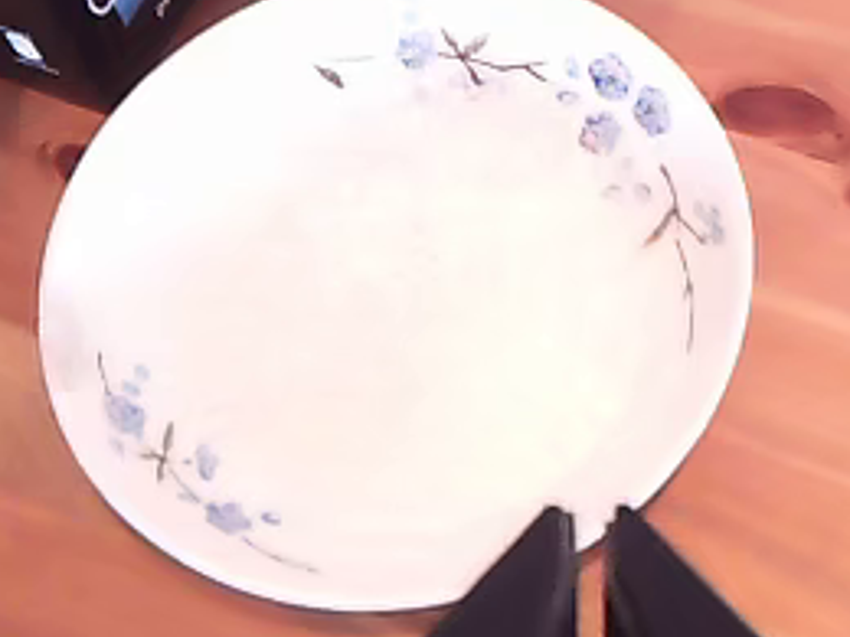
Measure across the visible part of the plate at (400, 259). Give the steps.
Real span ~ 19.4 cm
Edges: (61, 420), (731, 149)
Span in pixels = sqrt((731 - 61)**2 + (420 - 149)**2) = 723 px
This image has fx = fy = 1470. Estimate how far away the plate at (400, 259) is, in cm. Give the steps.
Distance from the camera = focal length * real span / span in pixels = 1470 * 19.4 / 723 = 39.4 cm
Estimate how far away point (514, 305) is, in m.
0.425
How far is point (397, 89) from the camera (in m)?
0.457
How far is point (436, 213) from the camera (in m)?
0.440
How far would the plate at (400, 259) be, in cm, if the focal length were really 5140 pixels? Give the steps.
Distance from the camera = focal length * real span / span in pixels = 5140 * 19.4 / 723 = 137.9 cm
